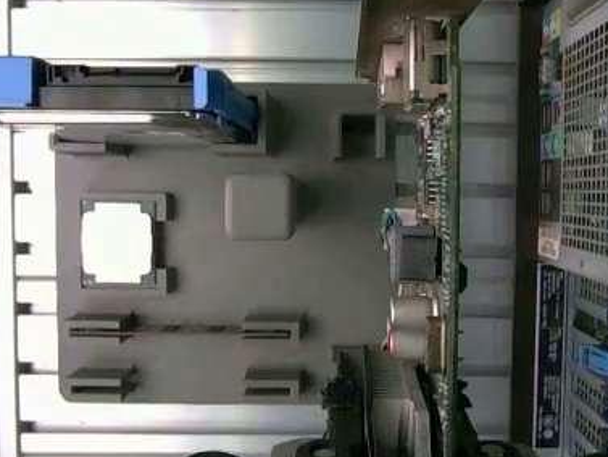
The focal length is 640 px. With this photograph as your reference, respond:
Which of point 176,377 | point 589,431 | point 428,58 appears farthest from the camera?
point 176,377

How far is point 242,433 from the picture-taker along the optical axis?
427 millimetres

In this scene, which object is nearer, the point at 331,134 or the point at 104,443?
the point at 331,134

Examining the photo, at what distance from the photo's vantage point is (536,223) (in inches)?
15.20

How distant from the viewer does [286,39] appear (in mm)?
409

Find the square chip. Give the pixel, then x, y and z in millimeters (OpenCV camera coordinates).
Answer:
(116, 243), at (-114, 9, 403)

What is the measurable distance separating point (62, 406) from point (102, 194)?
0.148 metres

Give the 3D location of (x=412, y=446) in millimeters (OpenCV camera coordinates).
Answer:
(20, 40, 115)

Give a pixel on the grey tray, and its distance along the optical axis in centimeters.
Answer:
(329, 276), 41.1 centimeters

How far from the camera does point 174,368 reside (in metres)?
0.420

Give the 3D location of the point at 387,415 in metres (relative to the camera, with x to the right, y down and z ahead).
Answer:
(0.016, 0.035, 0.119)

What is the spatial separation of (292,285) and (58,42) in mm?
218

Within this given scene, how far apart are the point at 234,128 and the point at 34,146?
16.7cm

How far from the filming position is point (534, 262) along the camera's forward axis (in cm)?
38.8

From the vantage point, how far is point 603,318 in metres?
0.309

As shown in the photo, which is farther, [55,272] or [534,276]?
[55,272]

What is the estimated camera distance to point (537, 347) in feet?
1.285

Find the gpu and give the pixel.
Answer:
(450,228)

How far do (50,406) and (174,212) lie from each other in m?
0.157

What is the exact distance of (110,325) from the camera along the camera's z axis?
1.305 ft
